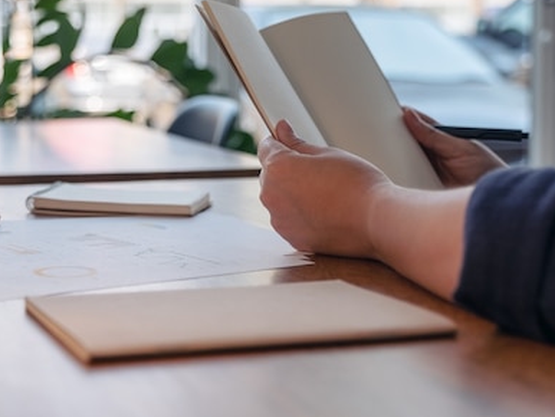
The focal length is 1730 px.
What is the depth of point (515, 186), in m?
0.972
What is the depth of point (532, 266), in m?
0.946
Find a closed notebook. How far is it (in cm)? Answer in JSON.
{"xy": [227, 318], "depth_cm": 95.1}
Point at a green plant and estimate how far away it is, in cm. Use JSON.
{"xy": [15, 66], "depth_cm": 277.1}
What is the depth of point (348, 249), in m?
1.120
